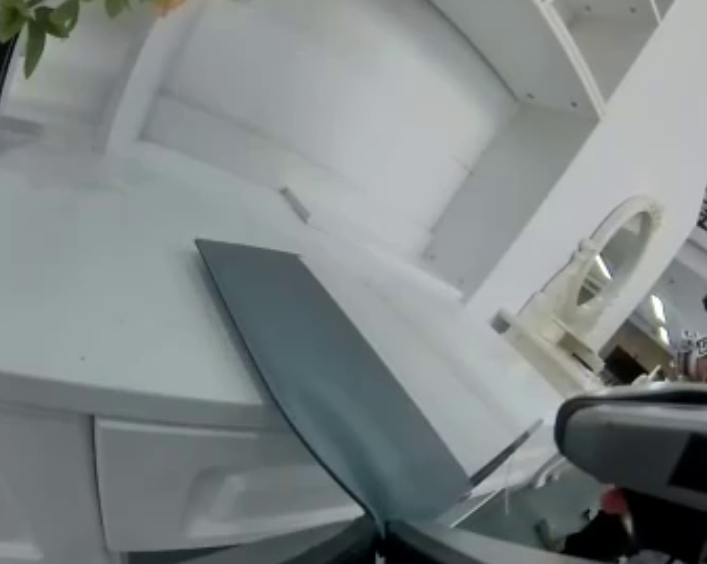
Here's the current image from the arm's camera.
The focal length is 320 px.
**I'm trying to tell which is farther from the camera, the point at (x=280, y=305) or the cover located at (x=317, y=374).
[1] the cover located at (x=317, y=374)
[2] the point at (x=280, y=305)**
[2]

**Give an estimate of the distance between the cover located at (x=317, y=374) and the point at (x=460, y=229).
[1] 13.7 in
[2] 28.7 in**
[2]

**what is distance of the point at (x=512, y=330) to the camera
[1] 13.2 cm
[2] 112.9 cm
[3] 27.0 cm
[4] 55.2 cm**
[2]

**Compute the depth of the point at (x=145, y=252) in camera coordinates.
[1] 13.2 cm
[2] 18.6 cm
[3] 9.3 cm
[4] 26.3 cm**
[2]

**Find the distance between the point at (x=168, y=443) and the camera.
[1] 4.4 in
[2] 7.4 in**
[1]

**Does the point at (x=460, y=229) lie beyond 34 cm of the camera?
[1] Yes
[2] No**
[1]

